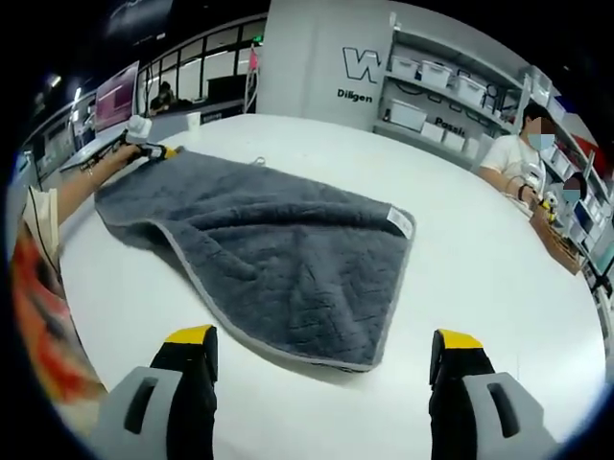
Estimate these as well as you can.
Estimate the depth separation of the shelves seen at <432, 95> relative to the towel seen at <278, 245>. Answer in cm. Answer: ~148.2 cm
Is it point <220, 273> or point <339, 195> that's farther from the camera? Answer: point <339, 195>
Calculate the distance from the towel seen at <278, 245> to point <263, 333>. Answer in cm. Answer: ~10.8 cm
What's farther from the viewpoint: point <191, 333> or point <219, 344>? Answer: point <219, 344>
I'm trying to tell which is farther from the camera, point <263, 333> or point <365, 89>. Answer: point <365, 89>
